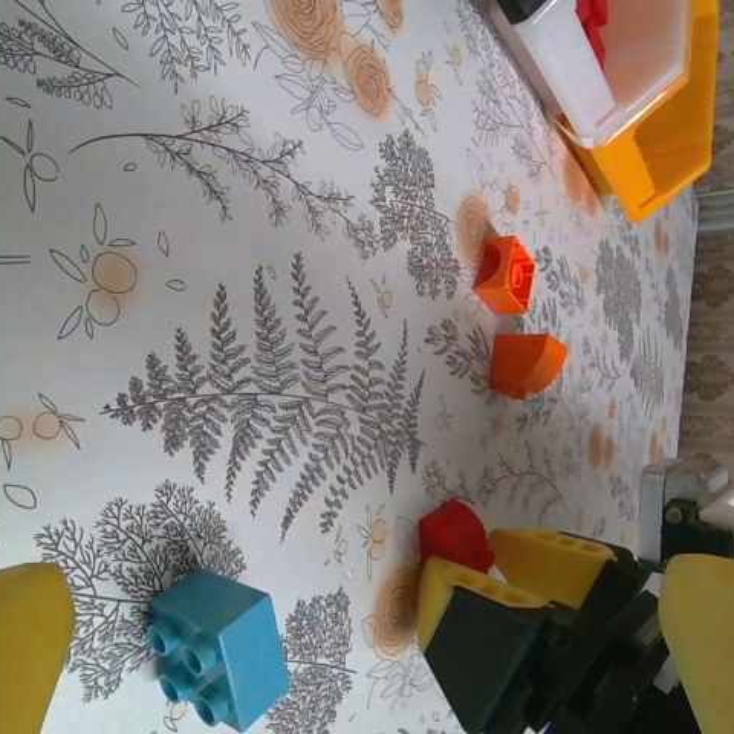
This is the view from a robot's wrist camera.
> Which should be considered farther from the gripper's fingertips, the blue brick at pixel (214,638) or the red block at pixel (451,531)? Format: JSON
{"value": "red block"}
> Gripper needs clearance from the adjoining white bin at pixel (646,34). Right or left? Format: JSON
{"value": "left"}
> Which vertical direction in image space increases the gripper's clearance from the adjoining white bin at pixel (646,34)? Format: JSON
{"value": "down"}
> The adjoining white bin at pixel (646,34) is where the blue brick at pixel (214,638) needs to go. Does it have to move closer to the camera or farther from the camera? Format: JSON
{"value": "farther"}
